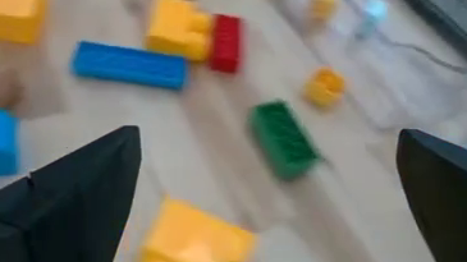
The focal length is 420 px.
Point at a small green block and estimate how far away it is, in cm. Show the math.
Location: (284, 141)
Endpoints: (260, 105), (302, 173)
Span in the image = sqrt((302 - 260)^2 + (173 - 105)^2) = 80 px
True span ≈ 6.8 cm
Depth = focal length * true span / span in the image = 420 * 6.8 / 80 = 35.7 cm
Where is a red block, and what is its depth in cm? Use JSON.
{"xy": [227, 41], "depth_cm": 41.2}
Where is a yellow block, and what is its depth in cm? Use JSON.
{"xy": [198, 248], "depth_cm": 25.5}
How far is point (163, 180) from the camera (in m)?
0.314
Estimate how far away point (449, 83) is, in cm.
50.1
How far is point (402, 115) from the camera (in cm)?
43.8
